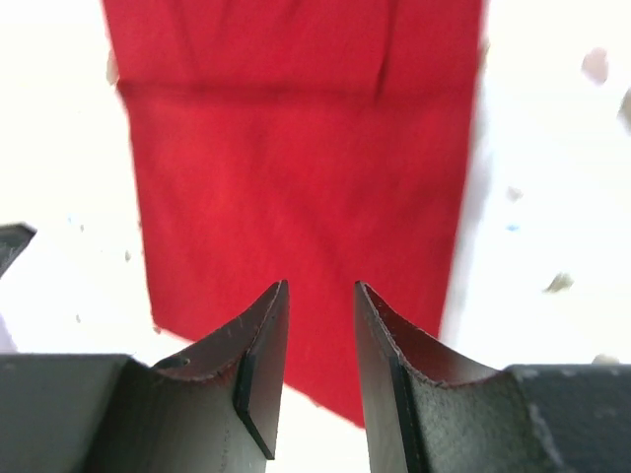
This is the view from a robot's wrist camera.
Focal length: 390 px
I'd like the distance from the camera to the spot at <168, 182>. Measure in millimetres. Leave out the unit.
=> 288
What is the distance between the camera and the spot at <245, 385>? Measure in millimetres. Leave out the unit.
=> 68
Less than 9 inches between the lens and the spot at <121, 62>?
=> Nope.
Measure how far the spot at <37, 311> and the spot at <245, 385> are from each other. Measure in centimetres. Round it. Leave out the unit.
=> 62
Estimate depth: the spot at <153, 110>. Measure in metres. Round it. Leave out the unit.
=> 0.27
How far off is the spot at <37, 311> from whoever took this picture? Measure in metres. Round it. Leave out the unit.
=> 0.54
